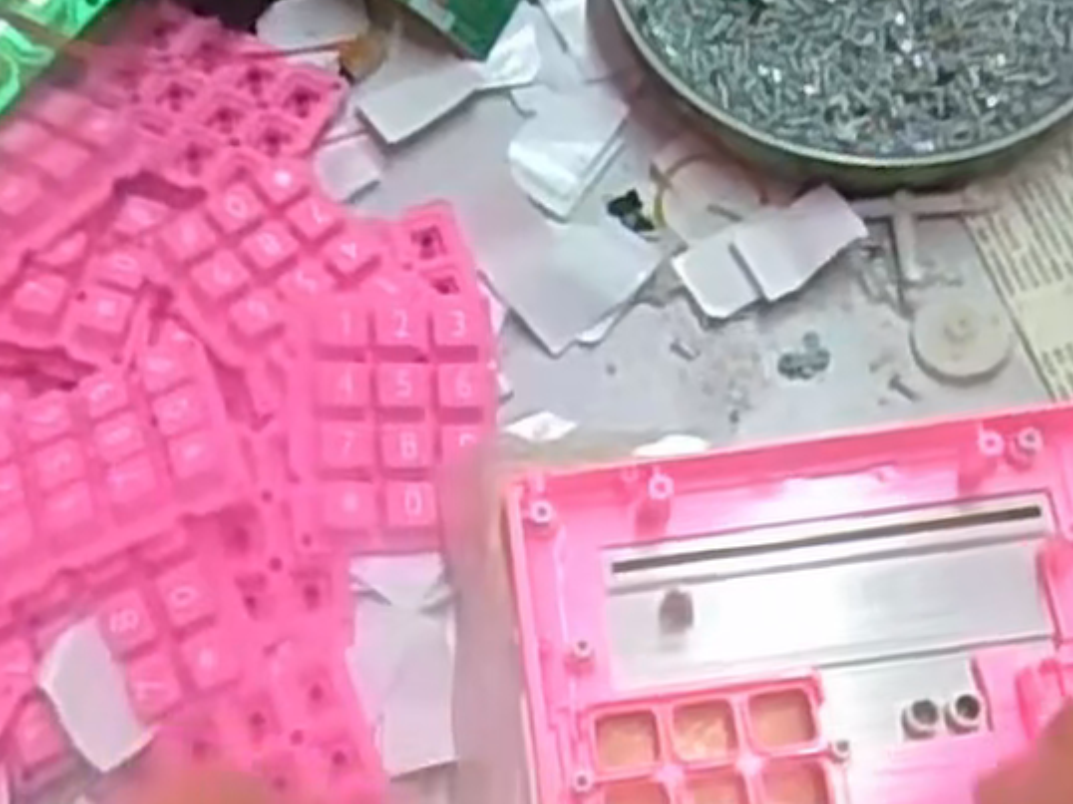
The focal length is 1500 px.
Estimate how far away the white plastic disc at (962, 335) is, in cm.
36.0
